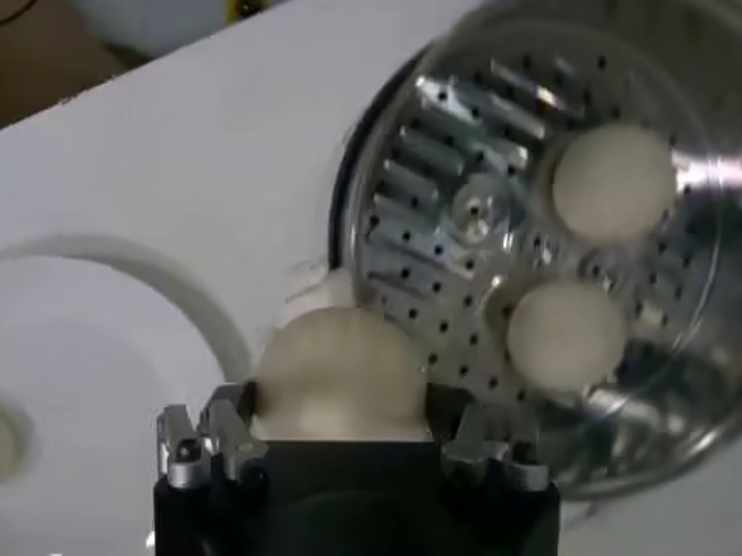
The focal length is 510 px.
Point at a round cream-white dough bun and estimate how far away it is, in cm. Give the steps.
Location: (614, 175)
Endpoints: (614, 124), (614, 242)
Span in pixels = 242 - 124 = 118 px
Actual span ≈ 7.8 cm
Depth = focal length × actual span / span in pixels = 510 × 7.8 / 118 = 33.7 cm
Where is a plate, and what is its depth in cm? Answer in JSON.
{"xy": [50, 336], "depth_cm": 45.9}
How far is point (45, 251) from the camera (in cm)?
45.4
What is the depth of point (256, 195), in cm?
47.2
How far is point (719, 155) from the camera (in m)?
0.351
